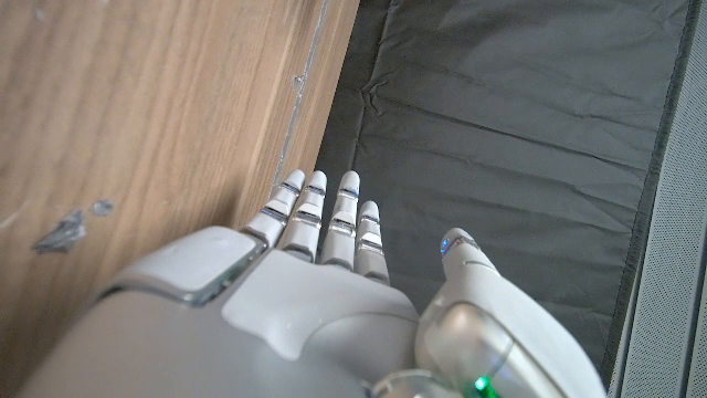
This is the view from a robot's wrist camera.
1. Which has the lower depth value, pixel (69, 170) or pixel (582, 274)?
pixel (69, 170)
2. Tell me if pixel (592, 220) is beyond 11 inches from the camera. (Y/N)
Y.
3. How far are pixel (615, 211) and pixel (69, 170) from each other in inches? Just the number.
36.7
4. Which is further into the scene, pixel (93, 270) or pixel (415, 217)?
pixel (415, 217)
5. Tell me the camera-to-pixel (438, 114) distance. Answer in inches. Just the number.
24.3
